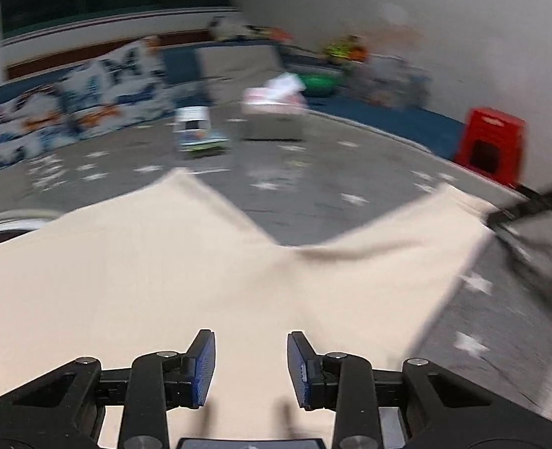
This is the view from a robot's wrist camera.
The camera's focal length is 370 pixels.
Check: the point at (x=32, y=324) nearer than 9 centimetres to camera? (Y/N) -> N.
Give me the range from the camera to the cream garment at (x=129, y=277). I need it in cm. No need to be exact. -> Approximately 25 centimetres.
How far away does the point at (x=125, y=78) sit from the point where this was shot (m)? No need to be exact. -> Approximately 1.79 metres.
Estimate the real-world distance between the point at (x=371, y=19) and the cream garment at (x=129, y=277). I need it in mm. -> Approximately 2425 millimetres.
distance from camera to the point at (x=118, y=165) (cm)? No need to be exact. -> Approximately 46 centimetres.
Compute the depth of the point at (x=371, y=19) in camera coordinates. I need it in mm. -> Approximately 2106 millimetres.
